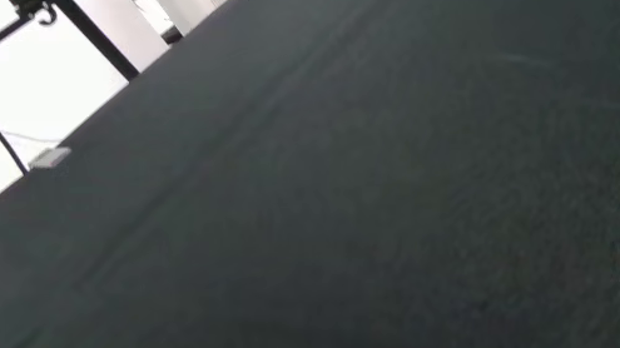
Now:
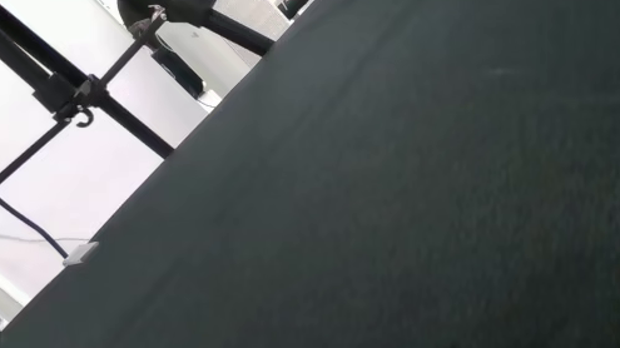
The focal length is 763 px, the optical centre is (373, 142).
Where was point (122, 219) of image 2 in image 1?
[95, 129]
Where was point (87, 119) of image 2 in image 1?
[49, 18]
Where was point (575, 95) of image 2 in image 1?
[593, 97]
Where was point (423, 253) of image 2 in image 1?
[447, 217]
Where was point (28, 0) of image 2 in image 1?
out of view
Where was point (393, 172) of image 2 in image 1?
[409, 135]
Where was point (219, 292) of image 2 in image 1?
[227, 220]
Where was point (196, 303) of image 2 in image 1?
[201, 227]
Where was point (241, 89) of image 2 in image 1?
[221, 15]
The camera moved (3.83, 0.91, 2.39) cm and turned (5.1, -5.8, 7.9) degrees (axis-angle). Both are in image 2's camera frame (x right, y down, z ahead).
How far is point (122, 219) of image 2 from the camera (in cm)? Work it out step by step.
Same point in image 1: (95, 129)
Lens distortion: small
Without the rotation = (95, 129) rotated by (-5.1, 5.8, -7.9) degrees = (184, 228)
Shift in x = 184 − 122 = 62 px
Pixels from centre = 184 − 373 = -189 px
Depth = (focal length × move right − pixels from centre × move ahead) ÷ shift = (763 × 3.83 − (-189) × 2.39) ÷ 62 = (2922.29 − (-451.71)) ÷ 62 = 3374 ÷ 62 = 54.4 cm
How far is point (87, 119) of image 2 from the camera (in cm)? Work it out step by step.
Same point in image 1: (49, 18)
Lens distortion: small
Without the rotation = (49, 18) rotated by (-5.1, 5.8, -7.9) degrees = (130, 128)
Shift in x = 130 − 87 = 43 px
Pixels from centre = 130 − 373 = -243 px
Depth = (focal length × move right − pixels from centre × move ahead) ÷ shift = (763 × 3.83 − (-243) × 2.39) ÷ 43 = (2922.29 − (-580.77)) ÷ 43 = 3503.06 ÷ 43 = 81.5 cm
